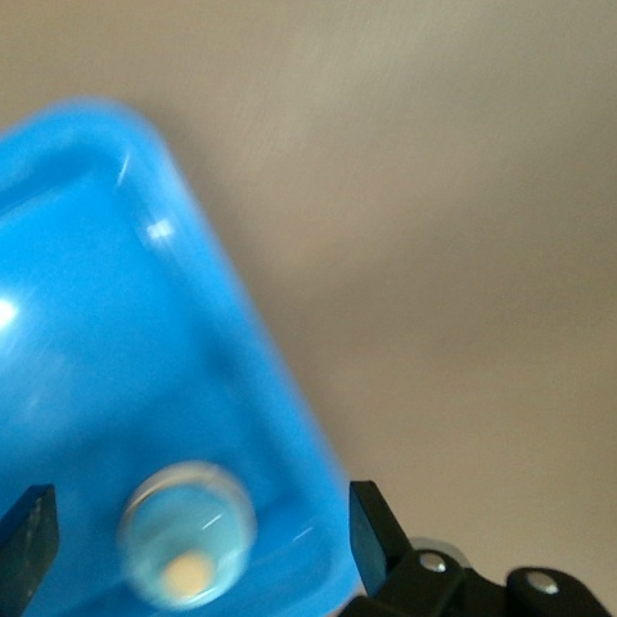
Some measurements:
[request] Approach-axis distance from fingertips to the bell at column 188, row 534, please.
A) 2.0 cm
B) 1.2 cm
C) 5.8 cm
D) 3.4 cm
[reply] C
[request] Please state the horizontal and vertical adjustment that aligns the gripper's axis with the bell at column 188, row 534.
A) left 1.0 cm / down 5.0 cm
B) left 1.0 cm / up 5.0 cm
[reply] A
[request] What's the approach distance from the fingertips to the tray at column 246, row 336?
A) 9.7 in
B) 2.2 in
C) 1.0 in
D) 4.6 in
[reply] B
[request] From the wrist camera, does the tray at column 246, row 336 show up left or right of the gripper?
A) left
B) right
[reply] B
